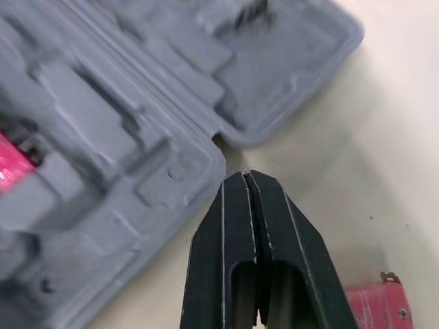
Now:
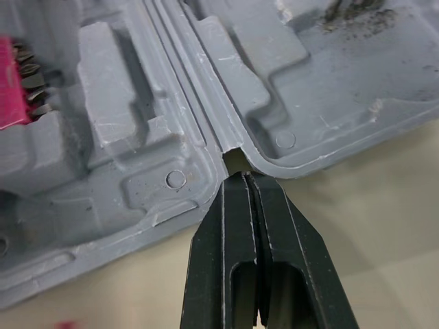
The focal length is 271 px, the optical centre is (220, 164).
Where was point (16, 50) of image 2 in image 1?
out of view
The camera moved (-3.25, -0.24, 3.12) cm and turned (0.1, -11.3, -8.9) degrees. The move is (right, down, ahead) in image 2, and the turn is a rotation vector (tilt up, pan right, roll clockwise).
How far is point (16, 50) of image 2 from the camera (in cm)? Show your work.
Match in image 1: out of view, so can't triangulate
Estimated depth ≈ 11.7 cm
